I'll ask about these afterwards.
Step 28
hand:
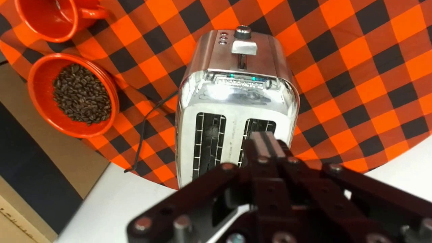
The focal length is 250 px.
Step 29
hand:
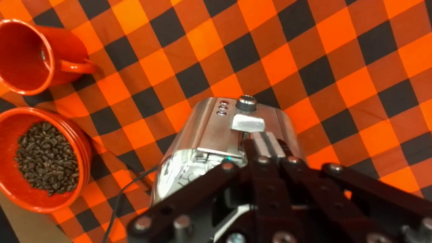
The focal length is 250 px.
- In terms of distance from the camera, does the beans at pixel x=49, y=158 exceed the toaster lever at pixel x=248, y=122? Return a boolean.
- true
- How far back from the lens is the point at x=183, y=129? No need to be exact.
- 289 millimeters
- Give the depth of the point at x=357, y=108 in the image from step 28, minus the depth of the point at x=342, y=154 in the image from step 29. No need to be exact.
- 103 millimeters
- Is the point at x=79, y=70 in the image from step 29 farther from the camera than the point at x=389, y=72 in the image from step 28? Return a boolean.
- false
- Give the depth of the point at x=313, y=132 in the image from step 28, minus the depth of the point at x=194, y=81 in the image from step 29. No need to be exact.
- 137 millimeters
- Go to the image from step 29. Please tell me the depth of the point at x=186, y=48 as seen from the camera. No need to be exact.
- 354 millimeters
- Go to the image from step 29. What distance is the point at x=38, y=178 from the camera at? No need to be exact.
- 402 millimeters
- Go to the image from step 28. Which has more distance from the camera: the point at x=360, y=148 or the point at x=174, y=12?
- the point at x=360, y=148
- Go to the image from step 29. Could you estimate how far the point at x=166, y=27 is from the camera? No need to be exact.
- 350 millimeters
